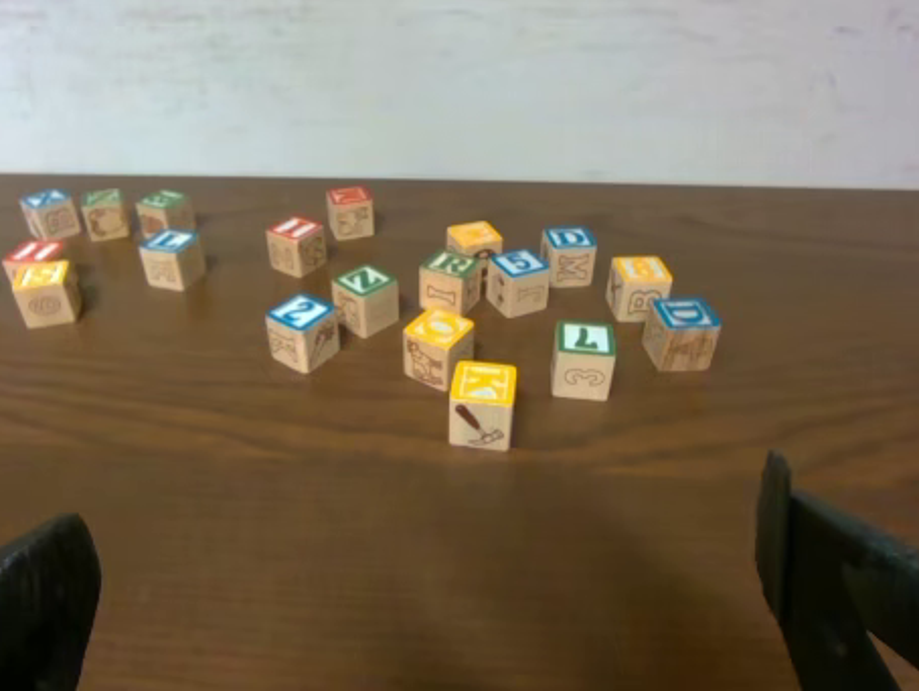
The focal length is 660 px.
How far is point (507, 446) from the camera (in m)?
0.321
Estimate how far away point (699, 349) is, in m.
0.365
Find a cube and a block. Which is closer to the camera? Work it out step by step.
Cube: pixel (367, 294), depth: about 38.8 cm
Block: pixel (484, 388), depth: about 31.7 cm
Compare the depths: 31.7 < 38.8
Closer: block
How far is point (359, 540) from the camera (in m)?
0.282
